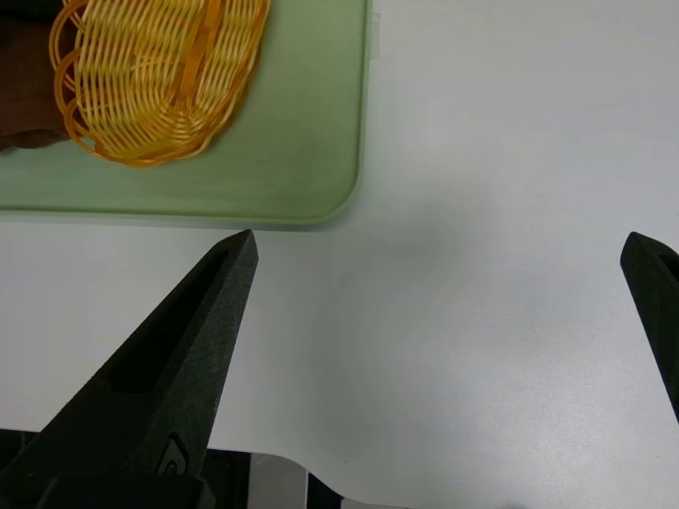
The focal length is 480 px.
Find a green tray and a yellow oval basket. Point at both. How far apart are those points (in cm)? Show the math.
Green tray: at (275, 176), depth ≈ 30.8 cm
Yellow oval basket: at (160, 63), depth ≈ 30.2 cm
Offset in the image plane ≈ 10.1 cm
Depth offset = 30.8 - 30.2 = 0.6 cm
Distance = √(offset in the image plane² + depth offset²) = √(10.1² + 0.6²) = 10.1 cm
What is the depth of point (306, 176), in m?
0.31
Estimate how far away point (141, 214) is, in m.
0.32
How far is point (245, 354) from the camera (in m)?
0.31
